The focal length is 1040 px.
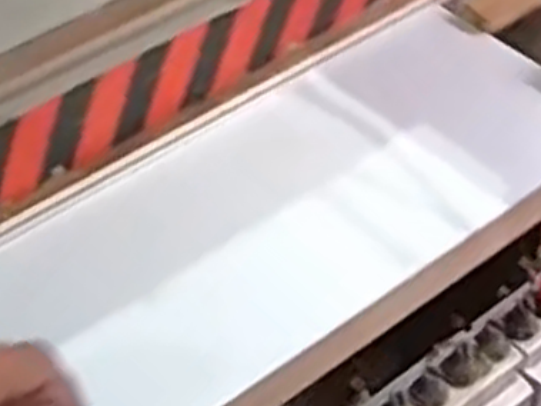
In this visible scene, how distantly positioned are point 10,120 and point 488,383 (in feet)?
1.28

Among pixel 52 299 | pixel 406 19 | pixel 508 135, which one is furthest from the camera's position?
pixel 406 19

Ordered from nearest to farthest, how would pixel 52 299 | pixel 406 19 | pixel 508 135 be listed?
pixel 52 299 < pixel 508 135 < pixel 406 19

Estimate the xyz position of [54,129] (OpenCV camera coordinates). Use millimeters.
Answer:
(-132, -45, 640)

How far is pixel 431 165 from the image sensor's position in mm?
678

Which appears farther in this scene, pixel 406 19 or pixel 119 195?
pixel 406 19

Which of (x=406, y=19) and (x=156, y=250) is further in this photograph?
(x=406, y=19)

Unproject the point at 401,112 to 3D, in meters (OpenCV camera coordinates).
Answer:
(0.090, -0.062, 0.711)

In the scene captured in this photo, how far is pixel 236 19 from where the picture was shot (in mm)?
690

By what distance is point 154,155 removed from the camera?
68.2 cm

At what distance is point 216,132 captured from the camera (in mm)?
698

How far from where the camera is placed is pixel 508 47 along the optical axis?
0.74m

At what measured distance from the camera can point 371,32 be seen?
2.503 feet

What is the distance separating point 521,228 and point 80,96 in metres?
0.29

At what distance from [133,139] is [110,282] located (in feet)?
0.35

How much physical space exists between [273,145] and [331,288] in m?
0.13

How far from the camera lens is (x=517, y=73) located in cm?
72.4

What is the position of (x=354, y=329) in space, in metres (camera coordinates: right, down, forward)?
(0.049, 0.073, 0.604)

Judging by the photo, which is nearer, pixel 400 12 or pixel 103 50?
pixel 103 50

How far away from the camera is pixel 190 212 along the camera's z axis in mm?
651

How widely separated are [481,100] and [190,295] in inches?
9.80

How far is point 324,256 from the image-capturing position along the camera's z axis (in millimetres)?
624

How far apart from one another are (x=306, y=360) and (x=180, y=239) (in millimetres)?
113
